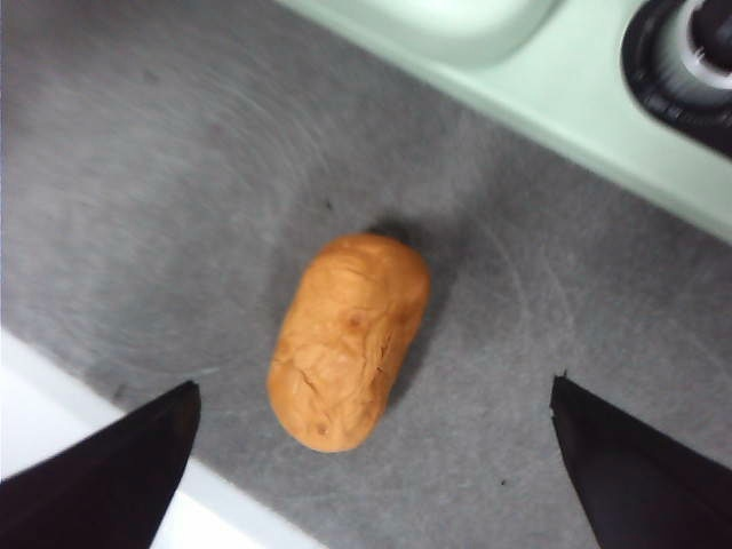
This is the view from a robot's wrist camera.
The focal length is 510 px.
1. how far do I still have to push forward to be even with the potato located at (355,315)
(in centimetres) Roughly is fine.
7 centimetres
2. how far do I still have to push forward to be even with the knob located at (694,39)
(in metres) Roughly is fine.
0.05 metres
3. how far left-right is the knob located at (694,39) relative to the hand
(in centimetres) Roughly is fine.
9 centimetres right
